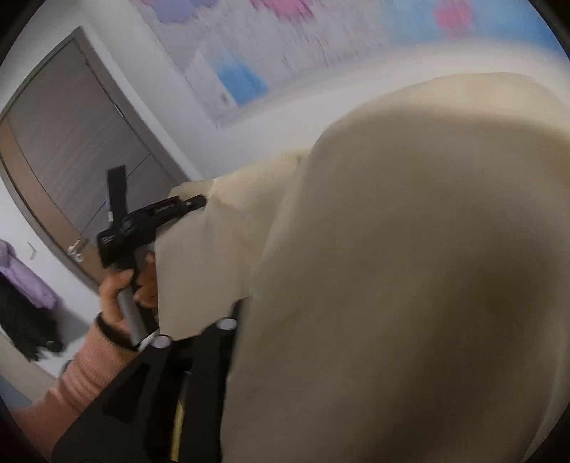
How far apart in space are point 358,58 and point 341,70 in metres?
0.025

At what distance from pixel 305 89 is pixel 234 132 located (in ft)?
0.864

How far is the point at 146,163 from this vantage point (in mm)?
897

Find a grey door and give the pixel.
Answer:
(71,142)

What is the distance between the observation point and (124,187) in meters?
0.210

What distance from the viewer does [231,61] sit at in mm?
237

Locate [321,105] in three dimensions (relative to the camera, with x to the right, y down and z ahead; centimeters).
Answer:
(3.9, -14.3, 21.6)

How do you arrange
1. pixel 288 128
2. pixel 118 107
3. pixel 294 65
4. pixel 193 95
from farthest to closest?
pixel 118 107 → pixel 193 95 → pixel 288 128 → pixel 294 65

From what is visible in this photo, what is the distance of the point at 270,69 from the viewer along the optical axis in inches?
8.36

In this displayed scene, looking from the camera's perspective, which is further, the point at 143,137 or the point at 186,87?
the point at 143,137

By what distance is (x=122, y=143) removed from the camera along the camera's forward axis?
0.818 m

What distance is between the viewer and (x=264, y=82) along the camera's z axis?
0.788 ft

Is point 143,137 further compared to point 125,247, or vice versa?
point 143,137

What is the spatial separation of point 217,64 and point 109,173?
23.1 cm

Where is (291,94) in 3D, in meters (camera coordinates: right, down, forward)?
(0.006, -0.170, 0.232)

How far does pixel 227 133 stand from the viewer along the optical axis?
456 mm

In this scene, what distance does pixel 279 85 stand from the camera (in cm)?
22.9

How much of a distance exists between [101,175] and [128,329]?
1.080 meters

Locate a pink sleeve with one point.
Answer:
(82, 378)
